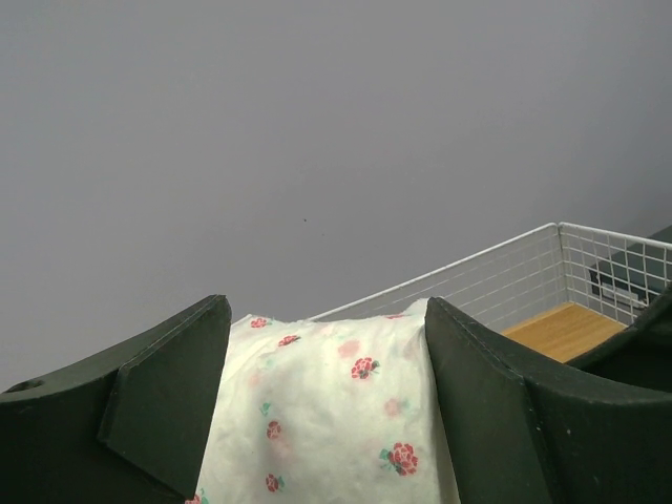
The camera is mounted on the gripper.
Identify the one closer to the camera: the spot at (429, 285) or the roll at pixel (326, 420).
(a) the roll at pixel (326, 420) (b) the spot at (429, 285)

(a)

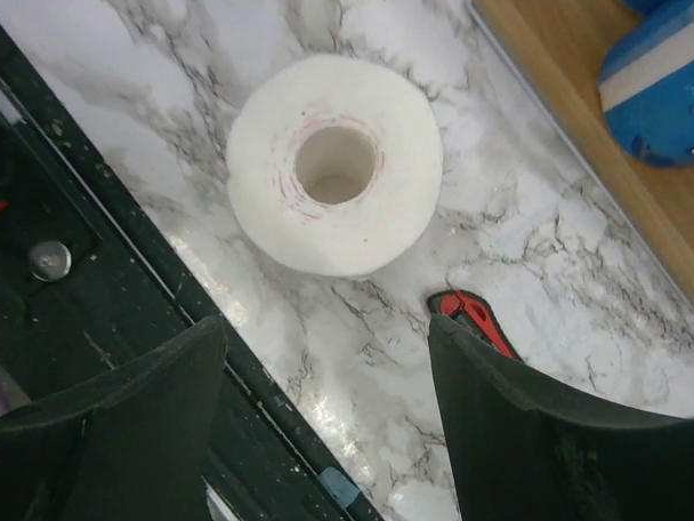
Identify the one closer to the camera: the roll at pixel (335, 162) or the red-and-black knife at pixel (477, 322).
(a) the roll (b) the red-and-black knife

(a)

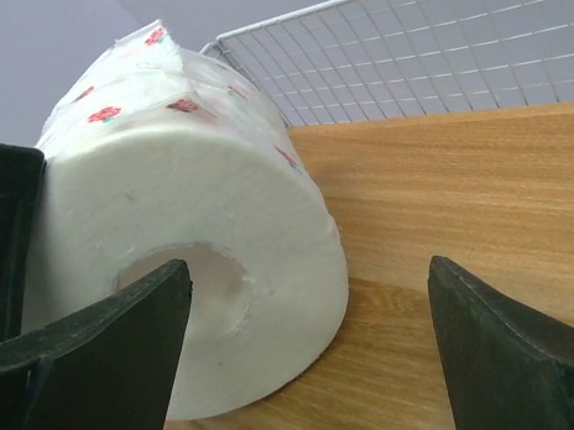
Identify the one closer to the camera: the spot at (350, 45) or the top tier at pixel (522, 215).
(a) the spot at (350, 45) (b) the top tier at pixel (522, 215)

(b)

